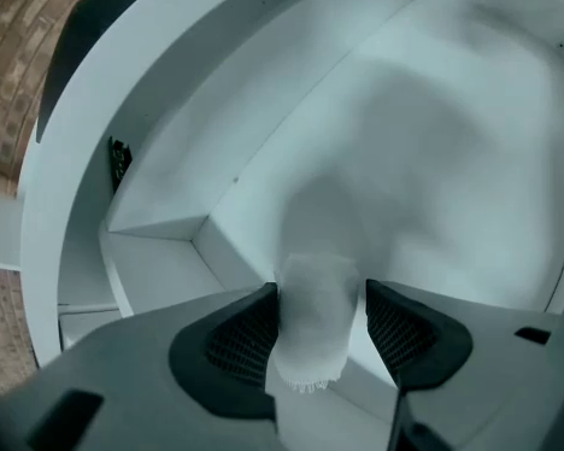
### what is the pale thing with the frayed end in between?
it's between the two dark pads on the gripper's fingers.

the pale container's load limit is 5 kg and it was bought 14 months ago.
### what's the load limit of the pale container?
5 kg

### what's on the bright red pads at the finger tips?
the pads are black, not red, and they have a ridged or mesh-like texture.

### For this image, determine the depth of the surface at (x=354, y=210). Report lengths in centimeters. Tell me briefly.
Looks like 12.0 cm.

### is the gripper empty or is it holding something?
it's holding something between its two fingers.

